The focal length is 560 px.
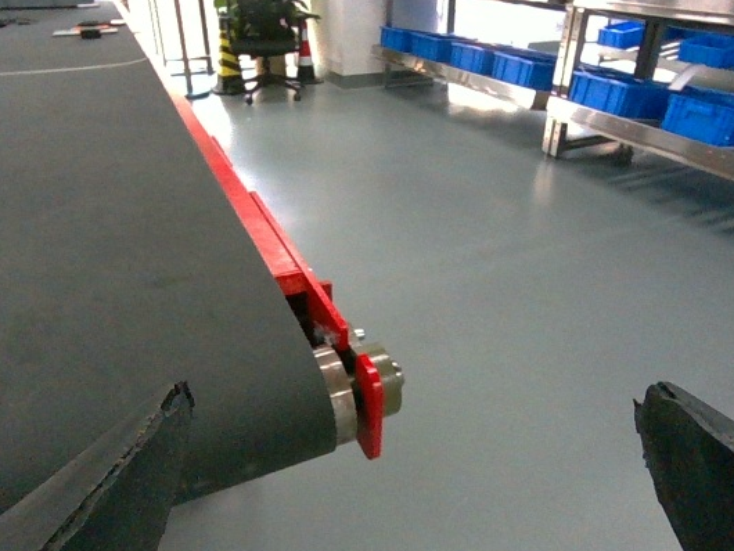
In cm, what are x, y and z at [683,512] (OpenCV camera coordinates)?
(5.3, 4.0, 9.4)

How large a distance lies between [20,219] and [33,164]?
0.207m

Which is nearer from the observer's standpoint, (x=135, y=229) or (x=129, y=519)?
(x=129, y=519)

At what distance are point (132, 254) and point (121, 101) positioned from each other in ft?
2.257

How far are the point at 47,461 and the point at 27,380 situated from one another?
88 millimetres

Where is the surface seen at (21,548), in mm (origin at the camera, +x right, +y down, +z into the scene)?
(-39, 31, 62)

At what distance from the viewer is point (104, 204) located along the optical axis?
0.708 metres

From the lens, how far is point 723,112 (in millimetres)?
2316

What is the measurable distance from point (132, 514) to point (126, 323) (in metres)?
0.447

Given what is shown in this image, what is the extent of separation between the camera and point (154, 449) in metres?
0.083

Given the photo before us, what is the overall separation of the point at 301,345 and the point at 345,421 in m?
0.073

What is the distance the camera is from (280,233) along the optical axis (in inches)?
24.74

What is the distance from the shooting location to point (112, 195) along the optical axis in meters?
0.731

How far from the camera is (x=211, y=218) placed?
67.6 centimetres

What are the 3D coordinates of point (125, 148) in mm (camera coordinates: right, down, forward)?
(-388, -204, 890)

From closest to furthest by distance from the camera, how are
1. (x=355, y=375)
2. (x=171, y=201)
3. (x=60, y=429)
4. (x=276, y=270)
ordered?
(x=60, y=429) → (x=355, y=375) → (x=276, y=270) → (x=171, y=201)

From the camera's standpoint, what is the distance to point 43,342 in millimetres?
464

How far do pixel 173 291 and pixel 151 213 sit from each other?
193 mm

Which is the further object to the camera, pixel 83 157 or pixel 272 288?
pixel 83 157

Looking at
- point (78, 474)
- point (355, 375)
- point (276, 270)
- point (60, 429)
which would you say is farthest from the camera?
point (276, 270)

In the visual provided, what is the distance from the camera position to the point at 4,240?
24.40 inches

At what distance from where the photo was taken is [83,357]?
0.449 meters

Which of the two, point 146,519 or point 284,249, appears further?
point 284,249
